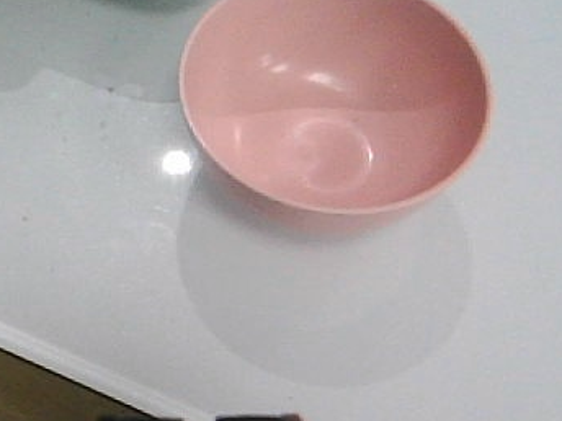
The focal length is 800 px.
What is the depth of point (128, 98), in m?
0.417
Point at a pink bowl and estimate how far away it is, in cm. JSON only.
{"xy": [337, 92], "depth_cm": 40.5}
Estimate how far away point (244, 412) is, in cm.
34.3
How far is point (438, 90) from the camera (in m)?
0.385
